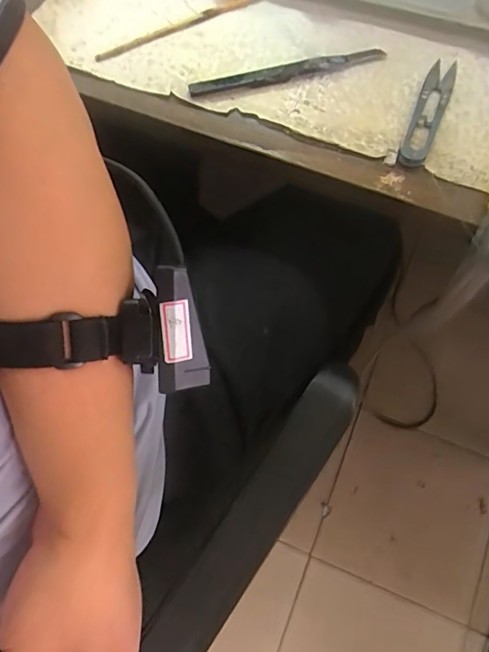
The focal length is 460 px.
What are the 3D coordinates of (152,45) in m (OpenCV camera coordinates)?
(-0.077, -0.233, 0.381)

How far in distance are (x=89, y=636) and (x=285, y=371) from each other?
0.24m

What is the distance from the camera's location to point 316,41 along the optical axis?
0.38m

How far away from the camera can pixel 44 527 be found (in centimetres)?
24.2

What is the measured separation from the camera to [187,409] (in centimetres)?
37.8

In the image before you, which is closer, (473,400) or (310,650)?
(310,650)

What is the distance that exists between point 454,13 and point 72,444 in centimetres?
42.6

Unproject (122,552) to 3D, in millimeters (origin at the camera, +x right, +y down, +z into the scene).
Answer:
(-67, 125, 253)

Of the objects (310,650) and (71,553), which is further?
(310,650)

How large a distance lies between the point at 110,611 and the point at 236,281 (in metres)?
0.24

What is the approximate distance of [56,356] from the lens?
8.78 inches

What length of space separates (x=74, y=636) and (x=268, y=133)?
350 mm

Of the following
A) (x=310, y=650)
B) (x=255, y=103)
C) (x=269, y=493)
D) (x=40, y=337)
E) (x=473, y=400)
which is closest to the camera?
(x=40, y=337)

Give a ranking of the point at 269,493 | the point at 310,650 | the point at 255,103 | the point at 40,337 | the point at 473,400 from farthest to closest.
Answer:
1. the point at 473,400
2. the point at 310,650
3. the point at 255,103
4. the point at 269,493
5. the point at 40,337

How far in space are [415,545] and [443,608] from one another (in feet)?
0.36

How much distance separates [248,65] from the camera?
37.8cm

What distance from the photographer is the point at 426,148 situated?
345 millimetres

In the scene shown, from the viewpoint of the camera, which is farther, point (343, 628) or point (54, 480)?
point (343, 628)

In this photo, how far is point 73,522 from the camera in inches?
9.33

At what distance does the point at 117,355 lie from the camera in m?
0.24

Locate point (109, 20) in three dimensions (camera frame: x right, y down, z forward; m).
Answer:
(-0.114, -0.258, 0.387)

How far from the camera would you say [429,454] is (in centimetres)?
92.7

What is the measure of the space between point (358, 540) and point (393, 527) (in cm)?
7.5
